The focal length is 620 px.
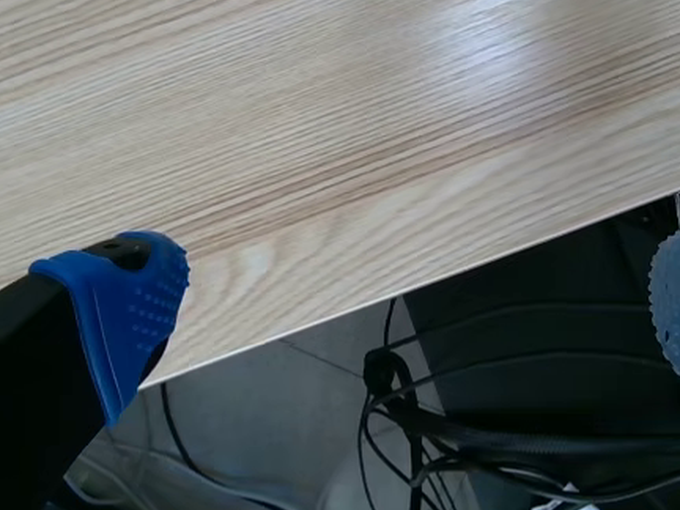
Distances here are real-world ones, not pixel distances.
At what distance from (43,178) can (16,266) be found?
0.113 feet

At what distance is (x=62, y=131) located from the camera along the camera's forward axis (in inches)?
9.43

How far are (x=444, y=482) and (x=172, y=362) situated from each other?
0.697 meters

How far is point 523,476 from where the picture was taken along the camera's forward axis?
1.356ft

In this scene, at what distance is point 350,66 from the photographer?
0.757 feet

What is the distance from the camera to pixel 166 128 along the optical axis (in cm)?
23.6

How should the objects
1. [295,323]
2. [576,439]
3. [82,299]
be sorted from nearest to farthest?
[82,299]
[295,323]
[576,439]

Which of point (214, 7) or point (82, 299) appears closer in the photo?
point (82, 299)

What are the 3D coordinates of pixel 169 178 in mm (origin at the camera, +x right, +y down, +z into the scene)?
(-64, -29, 234)

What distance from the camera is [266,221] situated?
22.8 centimetres

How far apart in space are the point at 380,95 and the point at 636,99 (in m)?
0.094

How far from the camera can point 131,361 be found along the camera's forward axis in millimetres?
98

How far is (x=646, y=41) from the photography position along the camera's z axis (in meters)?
0.220

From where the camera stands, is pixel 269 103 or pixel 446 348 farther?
pixel 446 348

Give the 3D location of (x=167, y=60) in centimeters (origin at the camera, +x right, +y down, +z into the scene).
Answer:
(-6.6, -7.5, 23.8)

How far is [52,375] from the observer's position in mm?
82

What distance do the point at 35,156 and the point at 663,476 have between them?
38.5 cm
